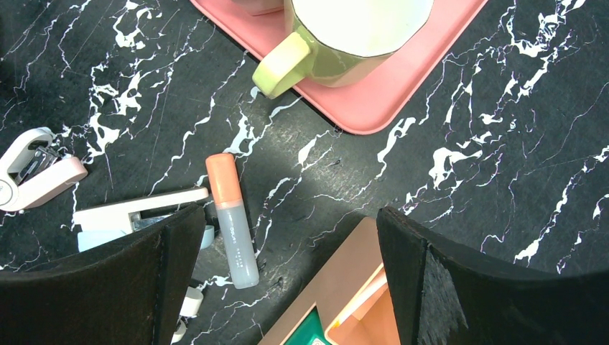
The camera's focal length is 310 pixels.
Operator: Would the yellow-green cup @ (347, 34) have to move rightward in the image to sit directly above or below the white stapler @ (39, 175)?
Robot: no
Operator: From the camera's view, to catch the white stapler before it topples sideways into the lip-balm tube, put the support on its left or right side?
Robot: right
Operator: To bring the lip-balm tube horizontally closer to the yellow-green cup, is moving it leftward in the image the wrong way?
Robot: yes
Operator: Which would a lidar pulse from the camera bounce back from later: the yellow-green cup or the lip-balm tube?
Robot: the lip-balm tube
